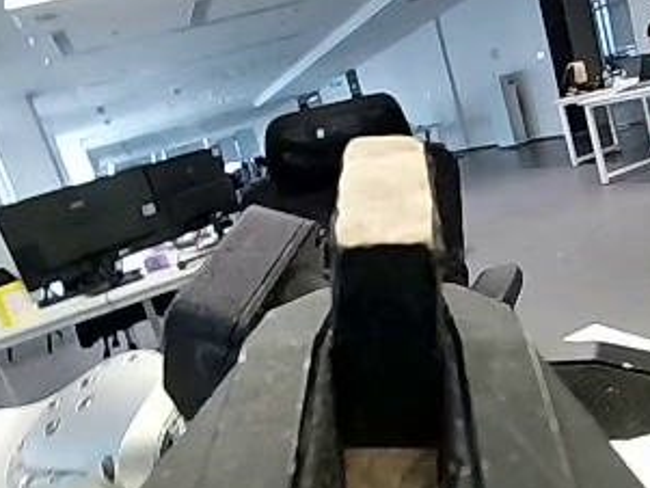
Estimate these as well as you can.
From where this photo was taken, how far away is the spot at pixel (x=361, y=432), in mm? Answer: About 84 millimeters
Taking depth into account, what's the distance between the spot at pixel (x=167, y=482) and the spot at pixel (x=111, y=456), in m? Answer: About 0.158 meters
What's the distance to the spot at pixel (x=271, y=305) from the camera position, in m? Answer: About 0.159 meters
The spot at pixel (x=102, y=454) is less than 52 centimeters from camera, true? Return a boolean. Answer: True
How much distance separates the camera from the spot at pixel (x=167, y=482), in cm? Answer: About 6.5 centimeters
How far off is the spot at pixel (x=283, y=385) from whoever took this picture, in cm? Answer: About 7.3 centimeters
